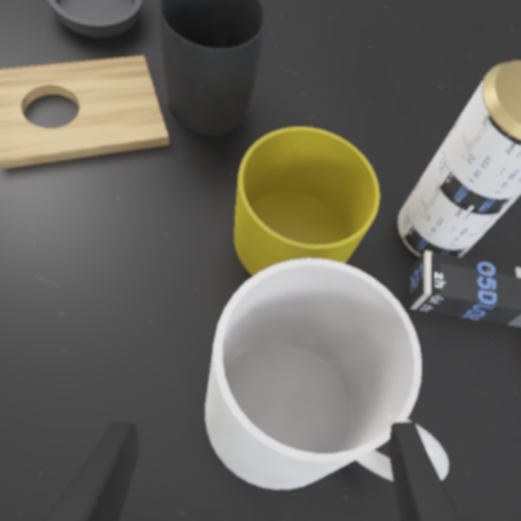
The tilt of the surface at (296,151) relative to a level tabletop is 88 deg.
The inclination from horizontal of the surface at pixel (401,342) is 90 deg.
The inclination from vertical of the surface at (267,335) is 0 deg.
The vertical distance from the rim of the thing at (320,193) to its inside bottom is 2.4 in.
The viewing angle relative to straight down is 28 deg.
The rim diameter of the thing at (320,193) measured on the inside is 3.0 in.
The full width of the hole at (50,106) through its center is 1.4 in.
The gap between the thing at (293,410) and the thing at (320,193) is 1.2 in.
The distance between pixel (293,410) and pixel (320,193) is 5.7 in.
